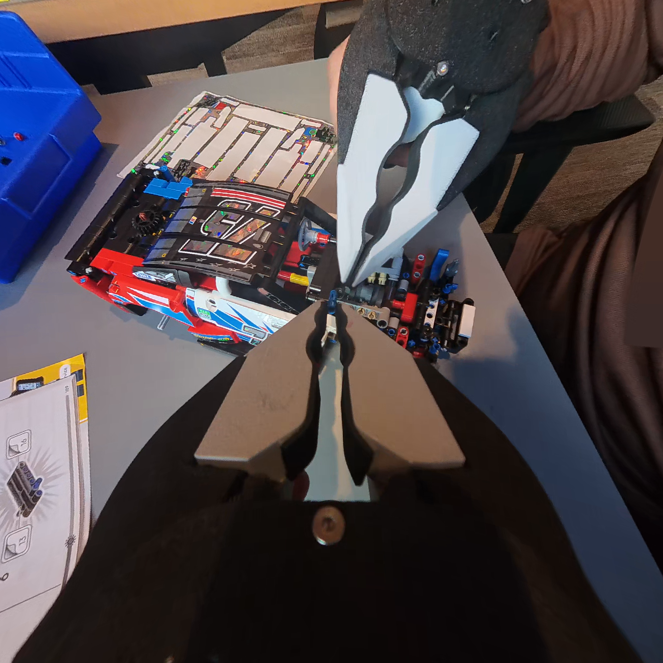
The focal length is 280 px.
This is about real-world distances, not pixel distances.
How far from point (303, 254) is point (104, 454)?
0.655ft

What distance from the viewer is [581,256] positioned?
0.826ft

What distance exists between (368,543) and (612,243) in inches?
11.28

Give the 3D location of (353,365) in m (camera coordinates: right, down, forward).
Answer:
(0.007, 0.011, 0.093)

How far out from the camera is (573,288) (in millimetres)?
243

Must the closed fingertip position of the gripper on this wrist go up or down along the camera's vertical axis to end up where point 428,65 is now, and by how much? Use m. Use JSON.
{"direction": "up", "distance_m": 0.109}

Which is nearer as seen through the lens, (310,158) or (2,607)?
(2,607)

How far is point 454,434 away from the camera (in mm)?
70

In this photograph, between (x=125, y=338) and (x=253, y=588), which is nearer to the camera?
(x=253, y=588)

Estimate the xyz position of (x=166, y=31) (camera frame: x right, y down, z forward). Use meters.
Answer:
(-0.195, -0.355, 0.329)

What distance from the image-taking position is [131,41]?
1.092 feet

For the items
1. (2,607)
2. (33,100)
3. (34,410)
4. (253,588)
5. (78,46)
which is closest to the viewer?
(253,588)

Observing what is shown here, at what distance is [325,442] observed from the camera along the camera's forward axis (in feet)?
0.64

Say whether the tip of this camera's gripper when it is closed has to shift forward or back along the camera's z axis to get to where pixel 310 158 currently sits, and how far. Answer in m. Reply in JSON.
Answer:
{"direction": "forward", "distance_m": 0.147}

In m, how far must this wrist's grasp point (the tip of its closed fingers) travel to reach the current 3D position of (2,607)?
0.25

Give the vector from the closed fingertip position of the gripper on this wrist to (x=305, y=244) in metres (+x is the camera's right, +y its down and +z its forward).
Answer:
(-0.019, -0.048, 0.050)

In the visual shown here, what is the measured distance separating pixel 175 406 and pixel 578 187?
1.58 metres

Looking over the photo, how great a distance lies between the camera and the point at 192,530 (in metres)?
0.05

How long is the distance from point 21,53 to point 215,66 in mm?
241

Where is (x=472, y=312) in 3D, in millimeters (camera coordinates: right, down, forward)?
(100, -14, 197)

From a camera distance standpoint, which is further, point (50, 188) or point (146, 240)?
point (50, 188)

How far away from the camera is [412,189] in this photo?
0.491 ft

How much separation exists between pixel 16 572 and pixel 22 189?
28.4cm

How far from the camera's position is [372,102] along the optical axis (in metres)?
0.14

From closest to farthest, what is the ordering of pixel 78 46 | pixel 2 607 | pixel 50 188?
pixel 2 607 < pixel 50 188 < pixel 78 46

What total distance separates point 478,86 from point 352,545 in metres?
0.19

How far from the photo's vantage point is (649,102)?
1.26 metres
